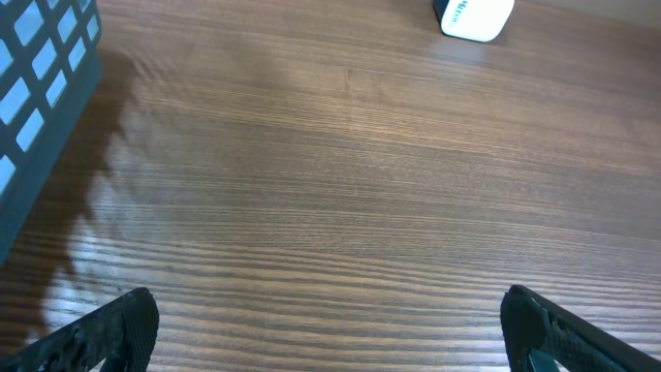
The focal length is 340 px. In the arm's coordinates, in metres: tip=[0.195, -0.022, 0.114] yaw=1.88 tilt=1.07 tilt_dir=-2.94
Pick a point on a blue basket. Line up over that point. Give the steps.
Blue basket: at (49, 27)
Where the gripper would land: (285, 362)
Gap right in the picture ≈ -0.160 m
Gap up in the picture ≈ 0.159 m
Picture right, in the arm's axes = (cos(yaw), sin(yaw)) = (cos(1.88), sin(1.88)) = (-0.304, 0.953)
Picture up, in the arm's axes = (-sin(yaw), cos(yaw)) = (-0.953, -0.304)
Move = gap right * picture right + gap up * picture up = -0.160 * (-0.304, 0.953) + 0.159 * (-0.953, -0.304) = (-0.103, -0.201) m
Target = tip + move = (0.195, -0.022) + (-0.103, -0.201) = (0.092, -0.223) m
Length of the move = sqrt((-0.103)^2 + (-0.201)^2) = 0.226 m
Already lined up (within 0.02 m)? 0.226 >= 0.02, so no
